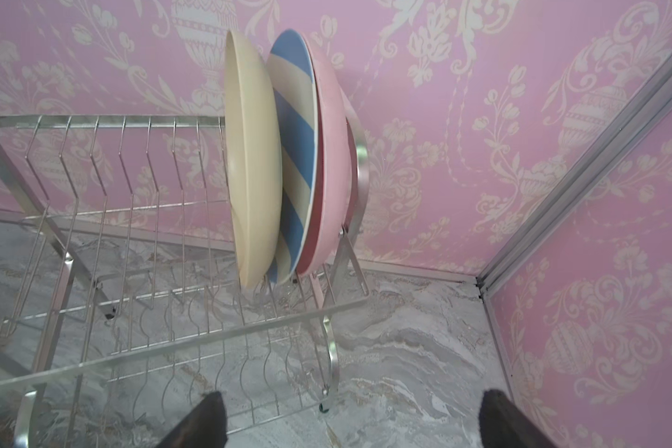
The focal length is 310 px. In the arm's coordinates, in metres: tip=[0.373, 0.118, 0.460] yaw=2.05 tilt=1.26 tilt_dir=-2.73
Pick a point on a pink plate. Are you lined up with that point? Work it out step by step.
Pink plate: pixel (335, 163)
Going straight down, the gripper lands: below the picture
Error right in the picture ≈ -0.004 m
Error up in the picture ≈ 0.145 m
Picture right, in the arm's axes = (cos(yaw), sin(yaw)) = (cos(2.05), sin(2.05)) = (-0.461, 0.887)
Picture up, in the arm's axes = (-sin(yaw), cos(yaw)) = (-0.887, -0.461)
Move = error right * picture right + error up * picture up = -0.004 * (-0.461, 0.887) + 0.145 * (-0.887, -0.461) = (-0.127, -0.070) m
Target = tip + move = (0.373, 0.118) + (-0.127, -0.070) = (0.246, 0.048) m
Length of the move = sqrt((-0.127)^2 + (-0.070)^2) = 0.145 m
Lined up (within 0.02 m)? 0.145 >= 0.02, so no
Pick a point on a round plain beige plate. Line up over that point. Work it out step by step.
Round plain beige plate: pixel (251, 115)
Going straight down, the gripper lands: below the picture
Error right in the picture ≈ -0.060 m
Error up in the picture ≈ 0.152 m
Picture right, in the arm's axes = (cos(yaw), sin(yaw)) = (cos(2.05), sin(2.05)) = (-0.461, 0.887)
Picture up, in the arm's axes = (-sin(yaw), cos(yaw)) = (-0.887, -0.461)
Move = error right * picture right + error up * picture up = -0.060 * (-0.461, 0.887) + 0.152 * (-0.887, -0.461) = (-0.107, -0.123) m
Target = tip + move = (0.373, 0.118) + (-0.107, -0.123) = (0.266, -0.005) m
Length of the move = sqrt((-0.107)^2 + (-0.123)^2) = 0.163 m
Already lined up (within 0.02 m)? 0.163 >= 0.02, so no
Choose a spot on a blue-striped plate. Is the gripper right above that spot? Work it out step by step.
Blue-striped plate: pixel (288, 65)
Going straight down, the gripper lands: below the picture
Error right in the picture ≈ -0.047 m
Error up in the picture ≈ 0.224 m
Picture right, in the arm's axes = (cos(yaw), sin(yaw)) = (cos(2.05), sin(2.05)) = (-0.461, 0.887)
Picture up, in the arm's axes = (-sin(yaw), cos(yaw)) = (-0.887, -0.461)
Move = error right * picture right + error up * picture up = -0.047 * (-0.461, 0.887) + 0.224 * (-0.887, -0.461) = (-0.177, -0.145) m
Target = tip + move = (0.373, 0.118) + (-0.177, -0.145) = (0.196, -0.027) m
Length of the move = sqrt((-0.177)^2 + (-0.145)^2) = 0.229 m
Lined up (within 0.02 m)? 0.229 >= 0.02, so no
